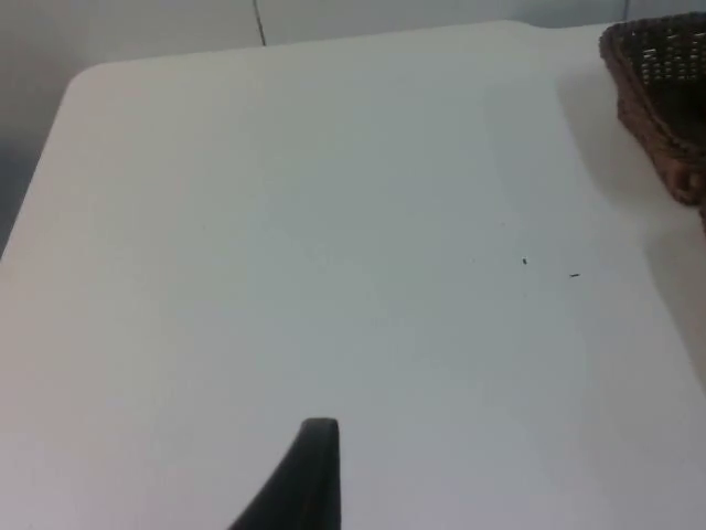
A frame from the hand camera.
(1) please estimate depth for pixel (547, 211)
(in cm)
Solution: 55.2 centimetres
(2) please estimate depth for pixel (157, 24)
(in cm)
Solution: 72.3 centimetres
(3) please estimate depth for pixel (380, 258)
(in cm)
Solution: 53.4 centimetres
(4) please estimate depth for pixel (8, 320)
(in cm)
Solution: 52.1 centimetres
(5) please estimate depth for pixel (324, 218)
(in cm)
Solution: 56.9 centimetres
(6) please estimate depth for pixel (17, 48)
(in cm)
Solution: 73.4 centimetres
